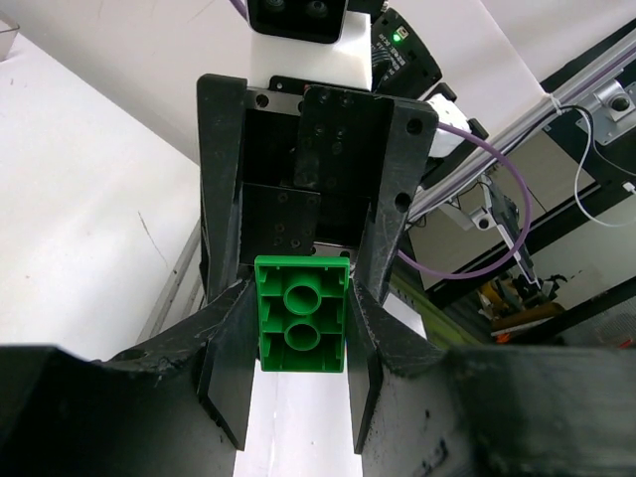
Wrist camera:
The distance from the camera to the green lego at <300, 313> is 5 in.
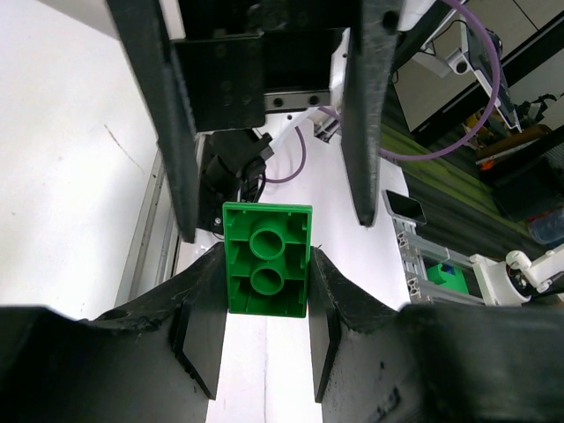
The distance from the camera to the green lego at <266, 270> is 5 in.
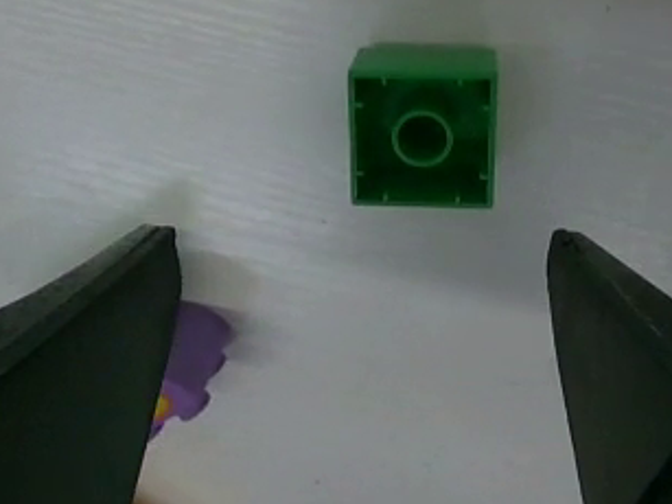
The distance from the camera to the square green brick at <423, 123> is 7 in.
